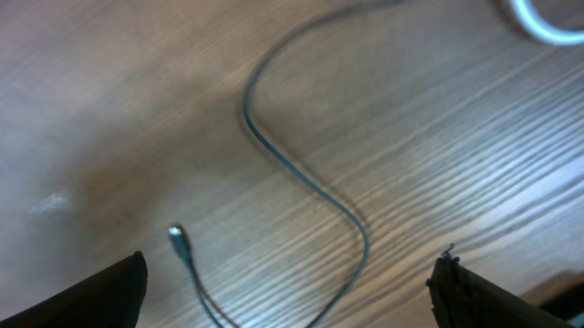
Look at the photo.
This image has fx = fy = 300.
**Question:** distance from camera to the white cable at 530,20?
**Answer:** 24.7 centimeters

